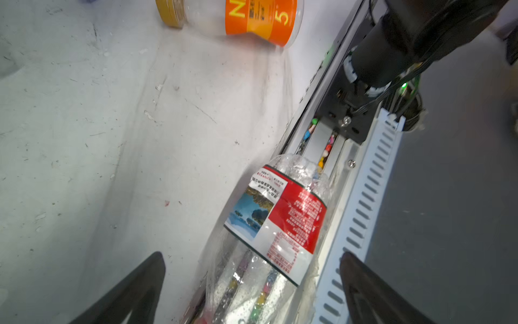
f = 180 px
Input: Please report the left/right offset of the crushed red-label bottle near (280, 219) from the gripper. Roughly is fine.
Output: right: 0.02 m
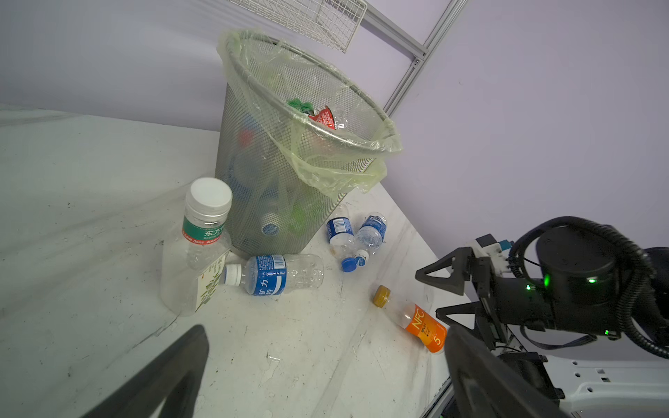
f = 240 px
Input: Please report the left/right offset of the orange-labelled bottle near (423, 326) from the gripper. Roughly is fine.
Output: right: 0.19 m
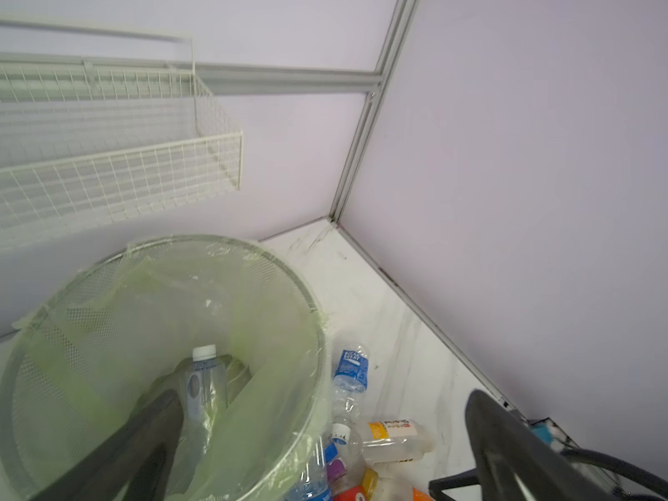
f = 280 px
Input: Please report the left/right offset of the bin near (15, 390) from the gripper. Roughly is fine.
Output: left: 0.23 m
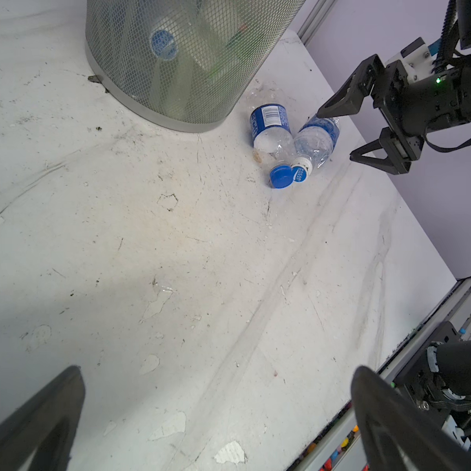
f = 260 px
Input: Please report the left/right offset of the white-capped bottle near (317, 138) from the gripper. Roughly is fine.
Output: right: 0.16 m
